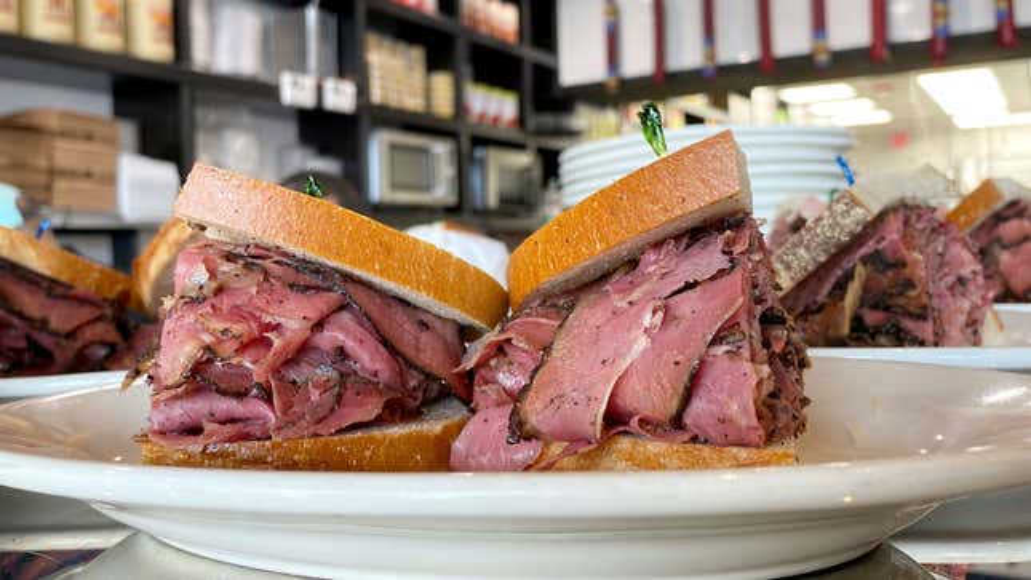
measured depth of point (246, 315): 22.0 inches
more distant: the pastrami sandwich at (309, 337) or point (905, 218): Point (905, 218)
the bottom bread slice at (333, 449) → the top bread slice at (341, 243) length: 3.0 inches
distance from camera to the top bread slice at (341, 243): 21.9 inches
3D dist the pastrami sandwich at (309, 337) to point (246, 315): 1.0 inches
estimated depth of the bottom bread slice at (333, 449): 21.8 inches
